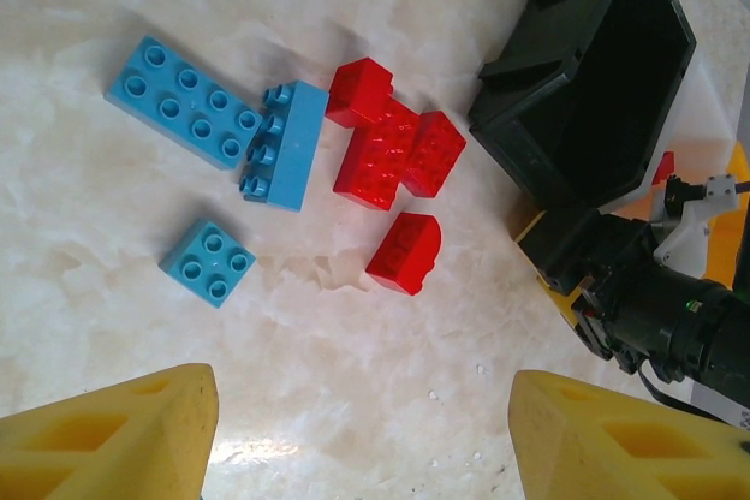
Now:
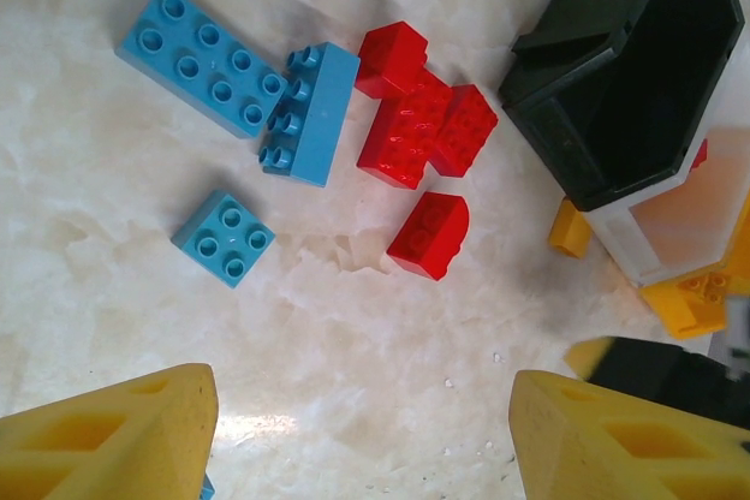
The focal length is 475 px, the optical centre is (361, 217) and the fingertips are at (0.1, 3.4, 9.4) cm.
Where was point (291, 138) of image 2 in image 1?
[267, 168]
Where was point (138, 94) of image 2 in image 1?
[126, 134]
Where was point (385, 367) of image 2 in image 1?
[368, 380]
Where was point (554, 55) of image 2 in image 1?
[518, 80]
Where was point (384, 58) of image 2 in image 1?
[352, 91]
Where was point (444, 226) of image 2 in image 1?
[417, 244]
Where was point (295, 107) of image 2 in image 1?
[270, 140]
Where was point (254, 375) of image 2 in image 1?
[241, 391]
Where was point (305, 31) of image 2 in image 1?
[280, 70]
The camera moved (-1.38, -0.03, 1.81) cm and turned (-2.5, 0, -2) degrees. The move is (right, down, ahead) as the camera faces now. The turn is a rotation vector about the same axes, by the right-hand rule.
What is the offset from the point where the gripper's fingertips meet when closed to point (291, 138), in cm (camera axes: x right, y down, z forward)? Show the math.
Same point in image 1: (267, 168)
Lens distortion: small
Without the rotation = (267, 168) rotated by (2.5, 0, 2) degrees = (269, 144)
Parallax in x = 269 - 291 = -22 px
Pixels from centre = 269 - 361 = -92 px
Depth = (focal length * move right - pixels from centre * move ahead) / parallax = (475 * (-1.38) - (-92) * 1.81) / (-22) = (-655.5 - (-166.52)) / (-22) = -488.98 / (-22) = 22.2 cm
Right of the camera = (x - centre x) * depth / focal length = (291 - 361) * 22.2 / 475 = -3.3 cm
Down from the camera = (y - centre y) * depth / focal length = (138 - 217) * 22.2 / 475 = -3.7 cm
From the fingertips = (right, down, depth) - fingertips = (-3.3, -3.7, 22.2) - (0.1, 3.4, 9.4) = (-3.4, -7.1, 12.8) cm
Would the fingertips close on that exact spot? no
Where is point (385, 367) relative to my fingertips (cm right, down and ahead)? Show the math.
Same point in image 1: (368, 380)
Lens distortion: small
Without the rotation = (368, 380) rotated by (2.5, 0, 2) degrees = (363, 357)
Parallax in x = 363 - 385 = -22 px
Pixels from centre = 363 - 361 = 2 px
Depth = (focal length * move right - pixels from centre * move ahead) / parallax = (475 * (-1.38) - 2 * 1.81) / (-22) = (-655.5 - 3.62) / (-22) = -659.12 / (-22) = 30.0 cm
Right of the camera = (x - centre x) * depth / focal length = (385 - 361) * 30.0 / 475 = 1.5 cm
Down from the camera = (y - centre y) * depth / focal length = (367 - 217) * 30.0 / 475 = 9.5 cm
From the fingertips = (right, down, depth) - fingertips = (1.5, 9.5, 30.0) - (0.1, 3.4, 9.4) = (1.4, 6.1, 20.6) cm
Would the fingertips close on that exact spot? no
